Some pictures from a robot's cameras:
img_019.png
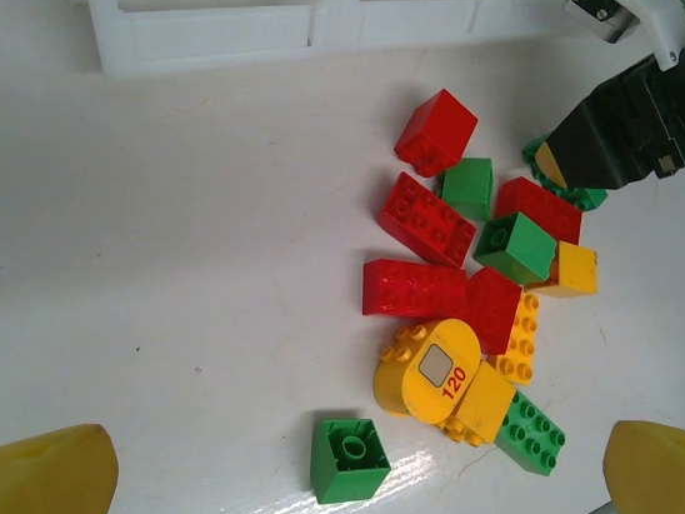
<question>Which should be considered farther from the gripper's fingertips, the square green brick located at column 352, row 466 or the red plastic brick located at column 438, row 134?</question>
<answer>the red plastic brick</answer>
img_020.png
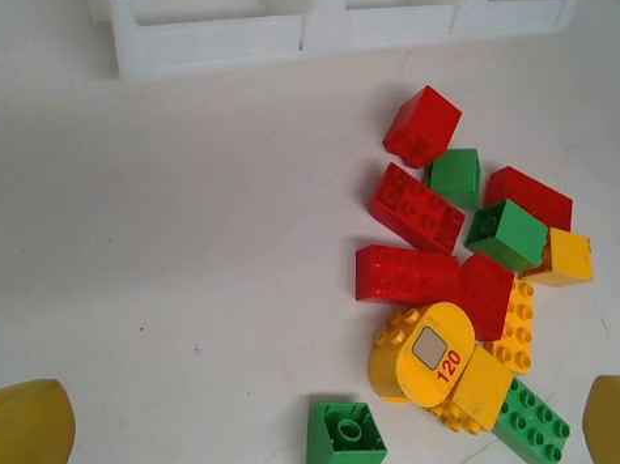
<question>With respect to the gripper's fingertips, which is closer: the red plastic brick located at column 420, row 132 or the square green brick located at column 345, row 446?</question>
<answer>the square green brick</answer>
